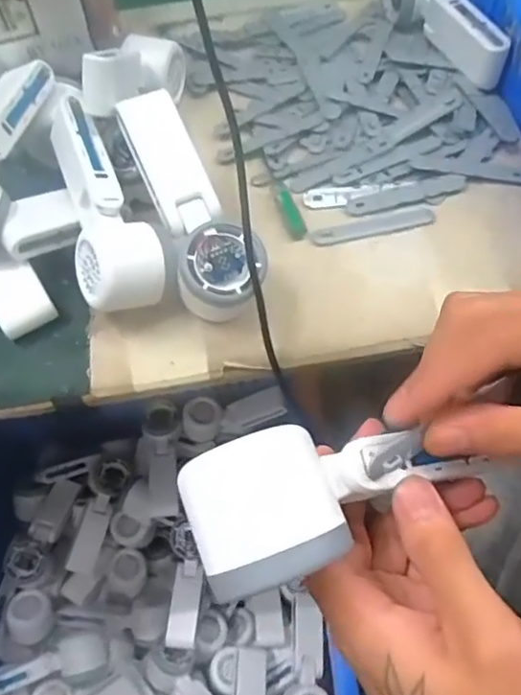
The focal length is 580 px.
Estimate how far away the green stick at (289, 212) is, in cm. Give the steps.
Edge pixels: (277, 186), (302, 239)
Actual size ≈ 4.6 cm
Apparent size = √((302 - 277)² + (239 - 186)²) = 59 px
Depth = focal length · actual size / apparent size = 580 · 4.6 / 59 = 45.2 cm
